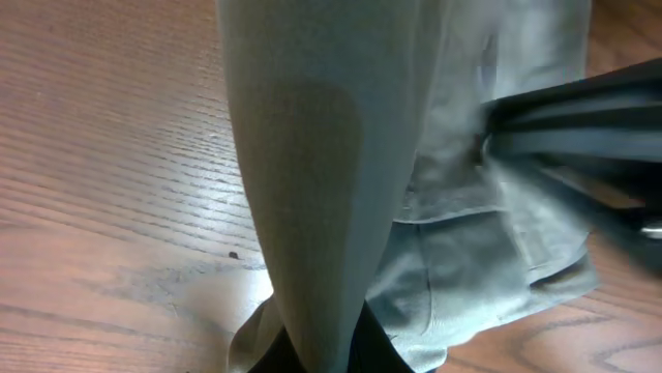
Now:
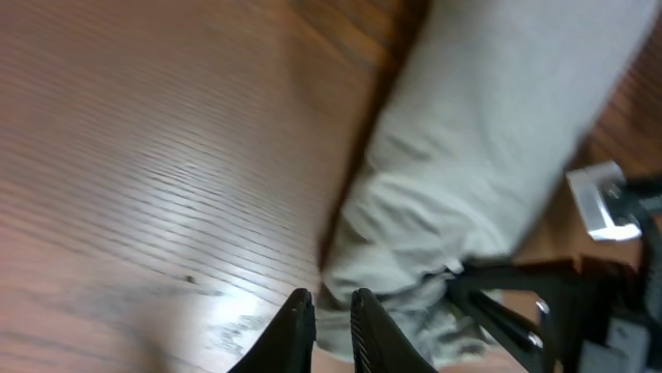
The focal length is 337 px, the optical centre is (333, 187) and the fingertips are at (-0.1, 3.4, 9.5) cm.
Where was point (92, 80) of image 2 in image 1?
[99, 57]
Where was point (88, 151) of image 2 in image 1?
[110, 134]
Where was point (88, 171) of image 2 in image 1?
[115, 155]
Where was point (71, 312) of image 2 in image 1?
[128, 298]
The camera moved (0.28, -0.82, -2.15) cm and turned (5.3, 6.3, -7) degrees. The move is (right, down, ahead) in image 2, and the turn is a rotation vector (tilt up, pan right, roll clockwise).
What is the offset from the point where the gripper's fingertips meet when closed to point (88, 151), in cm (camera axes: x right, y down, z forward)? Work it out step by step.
In image 1: (110, 134)
Lens distortion: small
Corrected for the turn = (110, 134) rotated by (-5.3, -6.3, 7) degrees = (63, 132)
Parallax in x = 63 - 88 = -25 px
Pixels from centre = 63 - 333 = -270 px
Depth = (focal length · move right - pixels from centre · move ahead) / parallax = (337 · 0.28 - (-270) · (-2.15)) / (-25) = (94.36 - 580.5) / (-25) = -486.14 / (-25) = 19.4 cm
Right of the camera ≈ -14.3 cm
Down from the camera ≈ -2.1 cm
From the fingertips = (right, down, depth) - fingertips = (-14.3, -2.1, 19.4) - (-0.1, 3.4, 9.5) = (-14.2, -5.5, 9.9) cm
If I closed now, would that point be between the fingertips? no
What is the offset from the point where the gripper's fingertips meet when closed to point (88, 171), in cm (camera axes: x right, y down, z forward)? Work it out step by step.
In image 1: (115, 155)
Lens distortion: small
Corrected for the turn = (115, 155) rotated by (-5.3, -6.3, 7) degrees = (65, 154)
Parallax in x = 65 - 88 = -23 px
Pixels from centre = 65 - 333 = -268 px
Depth = (focal length · move right - pixels from centre · move ahead) / parallax = (337 · 0.28 - (-268) · (-2.15)) / (-23) = (94.36 - 576.2) / (-23) = -481.84 / (-23) = 20.9 cm
Right of the camera ≈ -15.4 cm
Down from the camera ≈ -1.0 cm
From the fingertips = (right, down, depth) - fingertips = (-15.4, -1.0, 20.9) - (-0.1, 3.4, 9.5) = (-15.3, -4.4, 11.4) cm
If I closed now, would that point be between the fingertips? no
